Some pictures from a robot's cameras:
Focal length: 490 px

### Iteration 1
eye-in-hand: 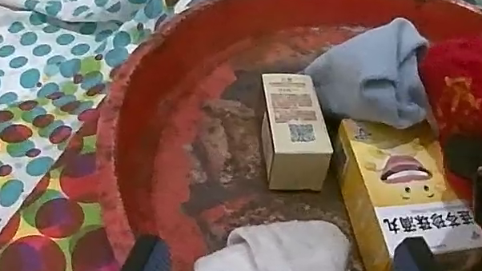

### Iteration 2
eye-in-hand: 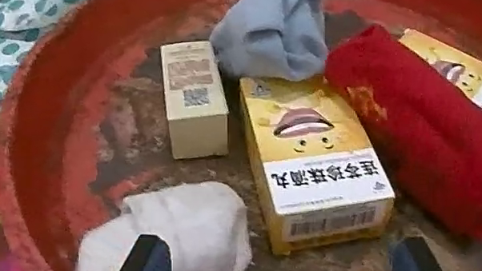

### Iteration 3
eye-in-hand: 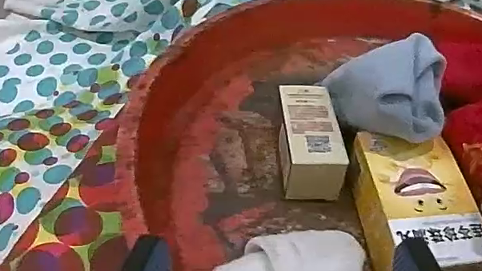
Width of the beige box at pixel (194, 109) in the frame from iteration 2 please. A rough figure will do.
About 30 millimeters.
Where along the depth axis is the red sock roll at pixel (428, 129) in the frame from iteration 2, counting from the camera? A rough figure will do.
Close to 214 millimeters.
